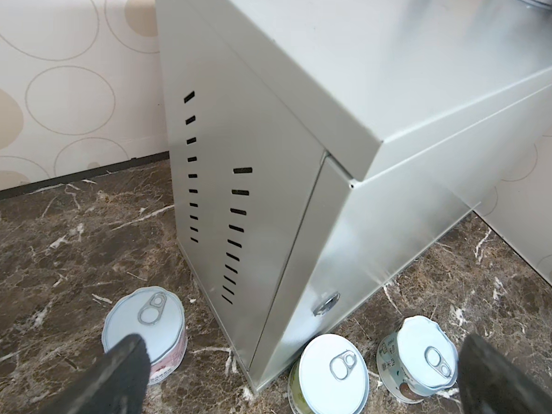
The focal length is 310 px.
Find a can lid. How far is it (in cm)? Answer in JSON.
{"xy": [331, 363], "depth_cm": 33.0}
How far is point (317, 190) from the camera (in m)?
0.14
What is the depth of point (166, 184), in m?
0.50
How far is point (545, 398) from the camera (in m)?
0.07
